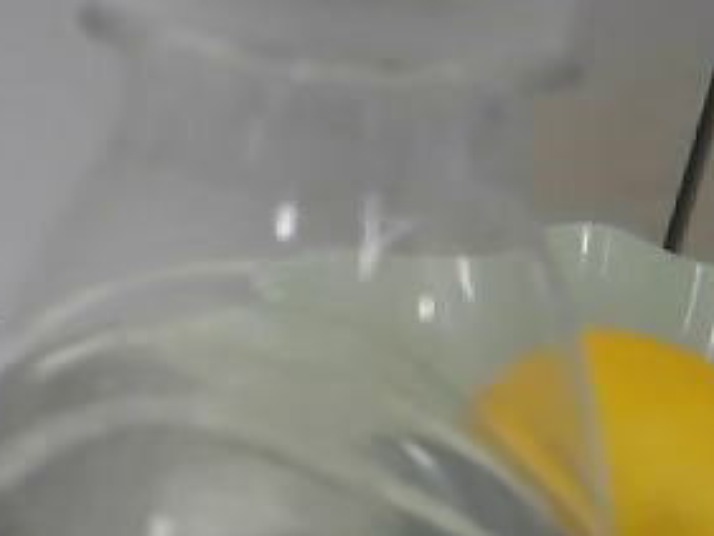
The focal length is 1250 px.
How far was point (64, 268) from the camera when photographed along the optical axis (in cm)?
33.7

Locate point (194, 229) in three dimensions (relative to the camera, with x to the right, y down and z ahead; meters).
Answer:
(-0.044, -0.010, 0.333)

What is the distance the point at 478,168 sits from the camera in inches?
13.22

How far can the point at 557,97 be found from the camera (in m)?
0.324

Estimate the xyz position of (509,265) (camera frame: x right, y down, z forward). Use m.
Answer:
(0.039, -0.001, 0.331)

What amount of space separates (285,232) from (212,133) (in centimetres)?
3.3

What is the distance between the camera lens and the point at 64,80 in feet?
1.068

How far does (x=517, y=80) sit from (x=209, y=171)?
83mm

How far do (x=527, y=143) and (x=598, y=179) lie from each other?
0.067 ft

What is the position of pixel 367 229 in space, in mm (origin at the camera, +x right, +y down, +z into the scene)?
(3, -10, 334)

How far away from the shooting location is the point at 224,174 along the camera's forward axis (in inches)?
13.14

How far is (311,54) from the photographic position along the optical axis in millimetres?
325

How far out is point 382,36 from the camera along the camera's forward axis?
0.322 meters

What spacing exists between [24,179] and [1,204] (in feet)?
0.035

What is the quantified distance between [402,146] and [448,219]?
23 millimetres

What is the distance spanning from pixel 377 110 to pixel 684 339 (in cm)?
9.5

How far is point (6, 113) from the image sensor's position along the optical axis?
330 mm

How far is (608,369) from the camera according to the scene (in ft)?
0.862
